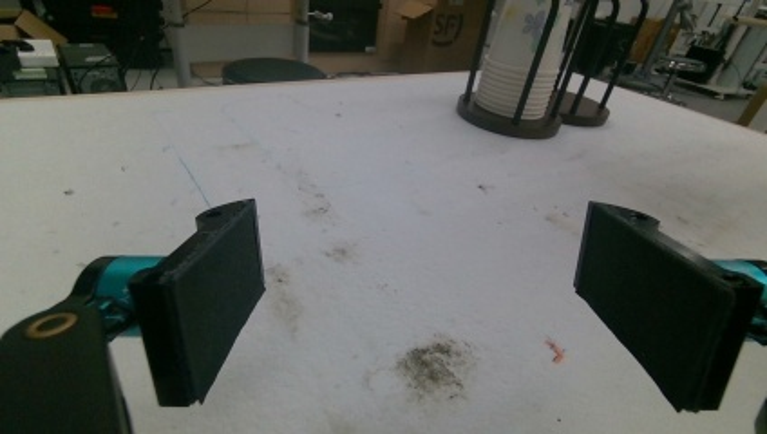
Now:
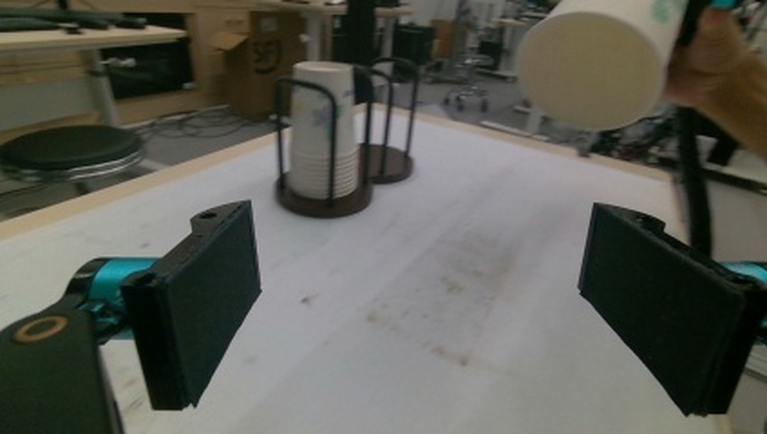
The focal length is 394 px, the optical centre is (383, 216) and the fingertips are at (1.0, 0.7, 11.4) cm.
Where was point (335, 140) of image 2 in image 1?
[541, 53]
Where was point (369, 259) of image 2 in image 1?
[551, 176]
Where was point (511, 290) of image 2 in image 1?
[729, 246]
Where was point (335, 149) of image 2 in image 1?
[538, 63]
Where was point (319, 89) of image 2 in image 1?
out of view
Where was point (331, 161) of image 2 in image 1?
[530, 77]
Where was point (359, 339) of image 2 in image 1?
[533, 229]
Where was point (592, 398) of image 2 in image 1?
out of view
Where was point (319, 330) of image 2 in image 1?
[493, 211]
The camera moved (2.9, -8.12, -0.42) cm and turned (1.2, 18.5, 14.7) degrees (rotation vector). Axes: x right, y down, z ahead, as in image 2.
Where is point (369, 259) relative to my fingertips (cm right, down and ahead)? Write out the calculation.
Same point in image 1: (551, 176)
Lens distortion: small
Without the rotation = (551, 176) rotated by (-1.2, -18.5, -14.7) degrees = (403, 164)
Disparity in y = 164 - 259 = -95 px
Pixels from centre = 164 - 216 = -52 px
Depth = (focal length * move down - pixels from centre * move ahead) / disparity = (394 * (-8.12) - (-52) * (-0.42)) / (-95) = (-3199.28 - 21.84) / (-95) = -3221.12 / (-95) = 33.9 cm
Right of the camera = (x - centre x) * depth / focal length = (369 - 383) * 33.9 / 394 = -1.2 cm
Down from the camera = (y - centre y) * depth / focal length = (259 - 216) * 33.9 / 394 = 3.7 cm
Offset = (right, down, depth) - fingertips = (-1.2, 3.7, 33.9) - (1.0, 0.7, 11.4) = (-2.2, 3.0, 22.5) cm
Would the fingertips close on that exact spot? no
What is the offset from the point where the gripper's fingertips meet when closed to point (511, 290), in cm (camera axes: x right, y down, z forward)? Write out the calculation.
Same point in image 1: (729, 246)
Lens distortion: small
Without the rotation = (729, 246) rotated by (-1.2, -18.5, -14.7) degrees = (548, 190)
Disparity in y = 190 - 290 = -100 px
Pixels from centre = 190 - 216 = -26 px
Depth = (focal length * move down - pixels from centre * move ahead) / disparity = (394 * (-8.12) - (-26) * (-0.42)) / (-100) = (-3199.28 - 10.92) / (-100) = -3210.2 / (-100) = 32.1 cm
Right of the camera = (x - centre x) * depth / focal length = (511 - 383) * 32.1 / 394 = 10.4 cm
Down from the camera = (y - centre y) * depth / focal length = (290 - 216) * 32.1 / 394 = 6.0 cm
Offset = (right, down, depth) - fingertips = (10.4, 6.0, 32.1) - (1.0, 0.7, 11.4) = (9.4, 5.3, 20.7) cm
Would the fingertips close on that exact spot? no
